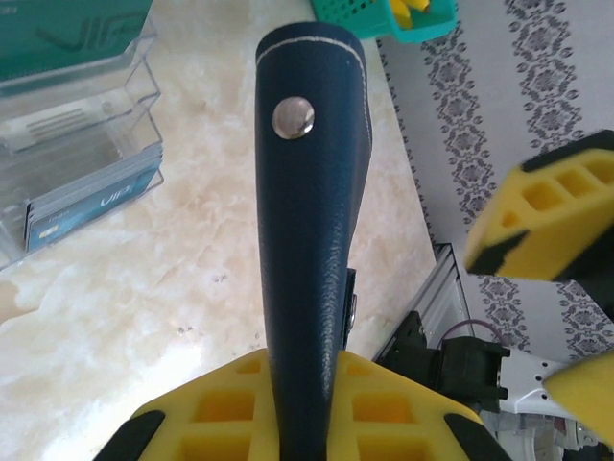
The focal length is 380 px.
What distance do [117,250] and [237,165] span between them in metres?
0.139

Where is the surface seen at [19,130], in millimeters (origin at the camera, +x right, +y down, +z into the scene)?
(-164, -60, 218)

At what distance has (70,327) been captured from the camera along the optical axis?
9.58 inches

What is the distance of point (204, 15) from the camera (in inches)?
13.67

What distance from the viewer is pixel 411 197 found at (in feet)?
2.106

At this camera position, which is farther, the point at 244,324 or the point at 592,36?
the point at 592,36

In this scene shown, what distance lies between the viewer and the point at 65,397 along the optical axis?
0.780 feet

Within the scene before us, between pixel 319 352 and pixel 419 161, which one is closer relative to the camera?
pixel 319 352

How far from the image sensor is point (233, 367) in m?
0.081

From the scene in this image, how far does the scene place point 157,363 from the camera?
28.5 cm

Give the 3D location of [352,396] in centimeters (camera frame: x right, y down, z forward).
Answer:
(1.0, 3.0, 6.9)

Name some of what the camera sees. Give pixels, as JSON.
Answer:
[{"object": "clear acrylic tray", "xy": [135, 134]}]

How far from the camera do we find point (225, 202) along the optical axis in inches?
13.67

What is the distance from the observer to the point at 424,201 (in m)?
0.751

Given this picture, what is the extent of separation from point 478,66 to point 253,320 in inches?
21.38

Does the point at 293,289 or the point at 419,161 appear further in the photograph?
the point at 419,161

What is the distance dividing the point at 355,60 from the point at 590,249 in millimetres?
132
